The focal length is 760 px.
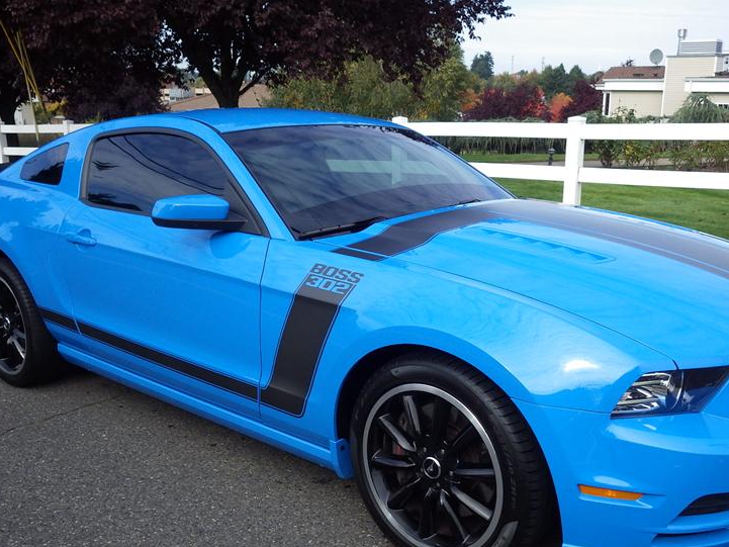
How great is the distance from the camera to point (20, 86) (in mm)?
20762

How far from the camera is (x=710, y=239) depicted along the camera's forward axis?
3270 millimetres

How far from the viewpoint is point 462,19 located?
43.2ft

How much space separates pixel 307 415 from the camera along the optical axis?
2.80 metres

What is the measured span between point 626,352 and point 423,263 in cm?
79

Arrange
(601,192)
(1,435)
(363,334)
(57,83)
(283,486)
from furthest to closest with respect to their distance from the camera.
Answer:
(57,83), (601,192), (1,435), (283,486), (363,334)

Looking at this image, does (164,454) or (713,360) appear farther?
(164,454)

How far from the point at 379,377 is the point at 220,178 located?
1.22 metres

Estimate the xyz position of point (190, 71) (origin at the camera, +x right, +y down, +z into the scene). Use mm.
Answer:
(-3767, -4394, 17006)

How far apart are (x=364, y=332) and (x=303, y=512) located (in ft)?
2.83

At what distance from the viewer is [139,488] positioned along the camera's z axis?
10.4 feet

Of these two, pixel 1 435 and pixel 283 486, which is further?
pixel 1 435

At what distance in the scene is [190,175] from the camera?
134 inches

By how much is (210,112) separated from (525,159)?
1558 centimetres

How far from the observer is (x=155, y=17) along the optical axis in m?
11.8

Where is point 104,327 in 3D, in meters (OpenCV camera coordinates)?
(-1.22, 0.25, 3.66)

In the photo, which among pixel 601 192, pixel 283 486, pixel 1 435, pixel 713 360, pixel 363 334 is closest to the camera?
pixel 713 360

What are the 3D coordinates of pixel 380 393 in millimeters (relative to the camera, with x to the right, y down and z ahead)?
(55, 404, 2547)

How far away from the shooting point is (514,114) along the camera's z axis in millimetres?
54446

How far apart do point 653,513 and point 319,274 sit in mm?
1373

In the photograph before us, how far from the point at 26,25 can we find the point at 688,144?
490 inches

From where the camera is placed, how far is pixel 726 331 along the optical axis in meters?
2.23

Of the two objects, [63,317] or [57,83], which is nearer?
[63,317]
